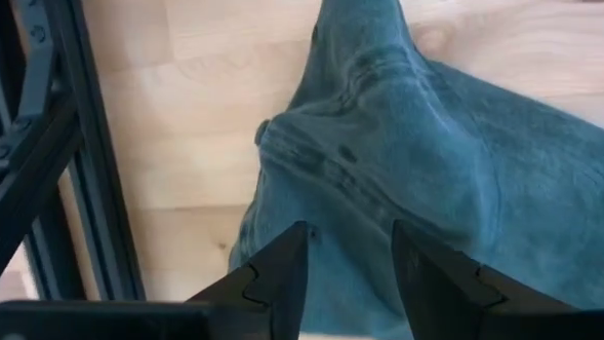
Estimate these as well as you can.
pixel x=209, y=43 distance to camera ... 7.5 inches.
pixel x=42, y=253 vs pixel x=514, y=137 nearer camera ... Pixel x=514, y=137.
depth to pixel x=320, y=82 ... 6.6 inches.
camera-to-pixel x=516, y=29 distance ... 6.3 inches.
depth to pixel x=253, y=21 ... 7.2 inches.
